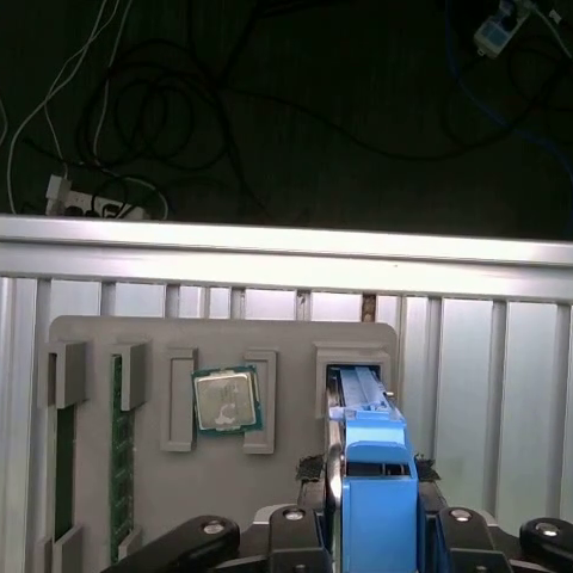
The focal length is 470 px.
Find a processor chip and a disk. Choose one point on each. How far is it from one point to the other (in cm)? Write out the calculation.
Processor chip: at (226, 400), depth ≈ 26.5 cm
Disk: at (375, 458), depth ≈ 13.2 cm
Offset across the image ≈ 7.2 cm
Depth offset = 26.5 - 13.2 = 13.3 cm
Straight-line distance = √(offset across the image² + depth offset²) = √(7.2² + 13.3²) = 15.1 cm
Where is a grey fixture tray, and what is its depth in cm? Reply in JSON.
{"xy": [93, 340], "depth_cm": 27.3}
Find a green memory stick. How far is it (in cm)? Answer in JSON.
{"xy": [122, 443], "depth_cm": 26.7}
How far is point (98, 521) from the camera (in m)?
0.272
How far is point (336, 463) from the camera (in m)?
0.141
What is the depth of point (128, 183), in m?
1.089
